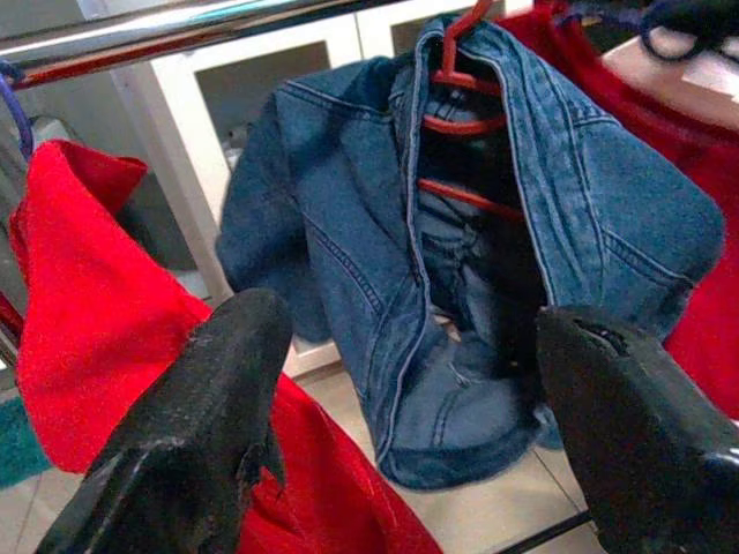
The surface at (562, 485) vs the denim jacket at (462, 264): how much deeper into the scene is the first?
It's 60.1 cm farther away.

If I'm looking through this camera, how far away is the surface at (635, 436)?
Its depth is about 6.8 cm.

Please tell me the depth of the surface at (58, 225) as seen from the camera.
Somewhere near 20.6 cm.

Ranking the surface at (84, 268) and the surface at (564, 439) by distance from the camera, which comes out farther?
It's the surface at (84, 268).

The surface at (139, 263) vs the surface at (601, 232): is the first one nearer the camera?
Yes

